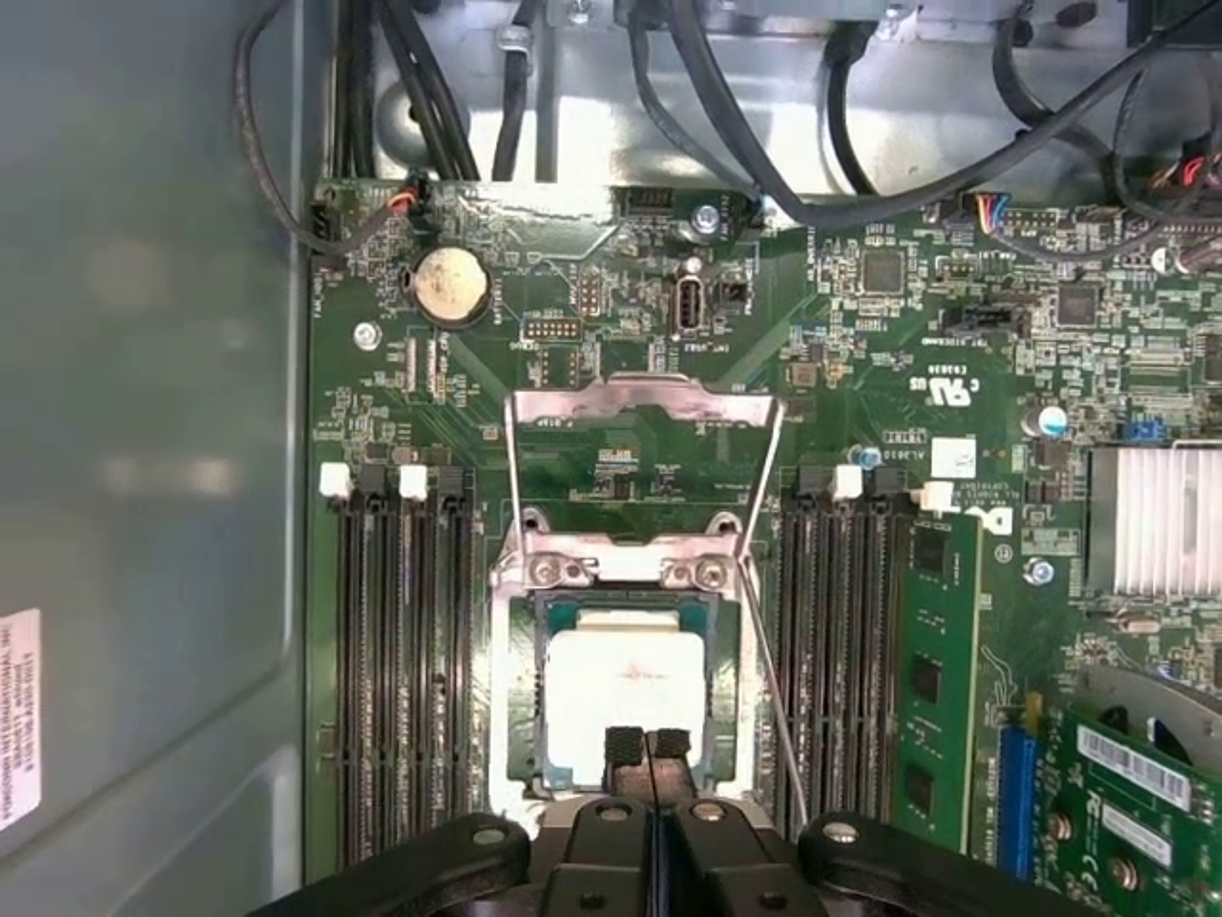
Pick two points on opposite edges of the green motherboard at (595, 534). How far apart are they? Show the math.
Actual span ≈ 22.7 cm
Opposite edges: (308, 529), (1098, 545)
Apparent span = sqrt((1098 - 308)^2 + (545 - 529)^2) = 790 px
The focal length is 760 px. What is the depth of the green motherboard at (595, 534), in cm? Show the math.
Distance from the camera = focal length * actual span / apparent span = 760 * 22.7 / 790 = 21.8 cm
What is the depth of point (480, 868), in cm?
9.9
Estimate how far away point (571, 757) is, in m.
0.21
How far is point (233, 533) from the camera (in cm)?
17.5
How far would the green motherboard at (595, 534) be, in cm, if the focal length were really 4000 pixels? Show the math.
Distance from the camera = focal length * actual span / apparent span = 4000 * 22.7 / 790 = 114.9 cm
